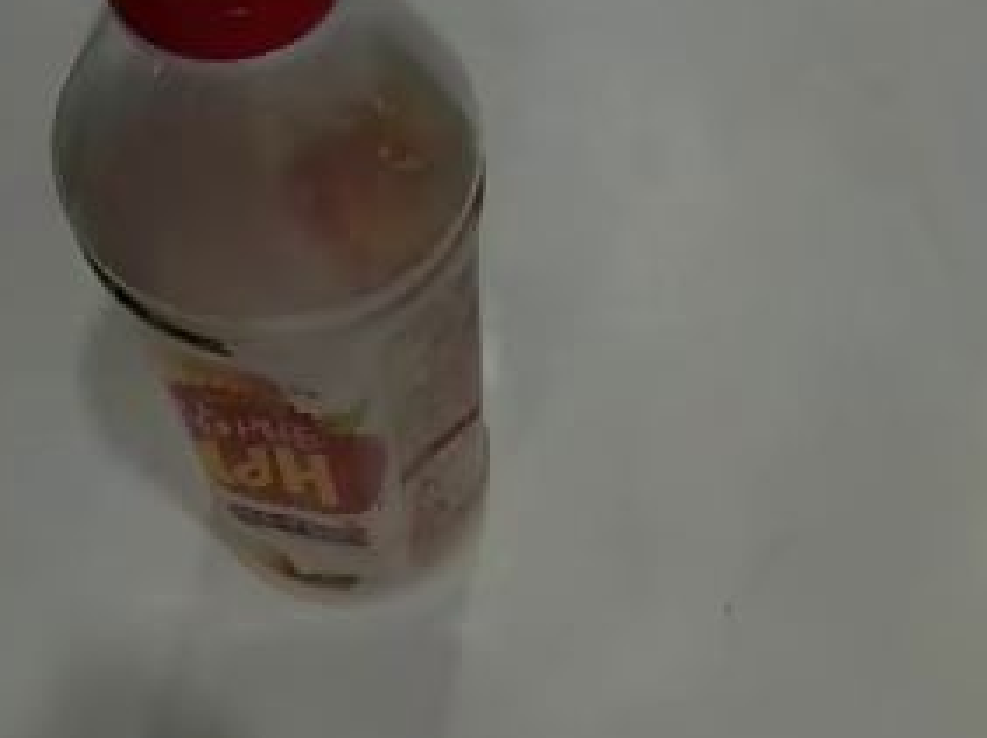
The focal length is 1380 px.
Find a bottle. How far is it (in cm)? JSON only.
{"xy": [295, 204], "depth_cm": 19.4}
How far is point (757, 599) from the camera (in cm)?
35.1
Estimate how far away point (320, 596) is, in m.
0.33
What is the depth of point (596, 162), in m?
0.39
